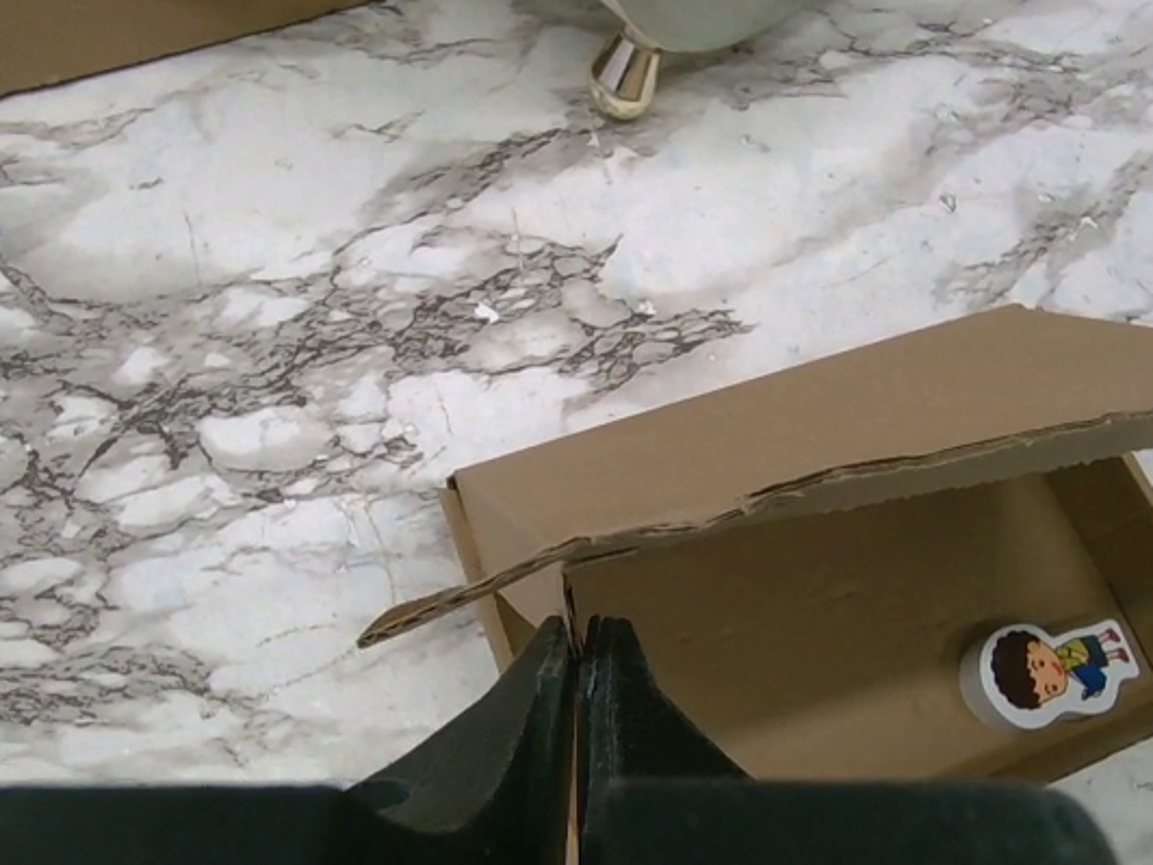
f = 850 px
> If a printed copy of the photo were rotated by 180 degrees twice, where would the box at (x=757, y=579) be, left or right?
right
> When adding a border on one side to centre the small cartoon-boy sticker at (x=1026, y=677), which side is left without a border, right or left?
left
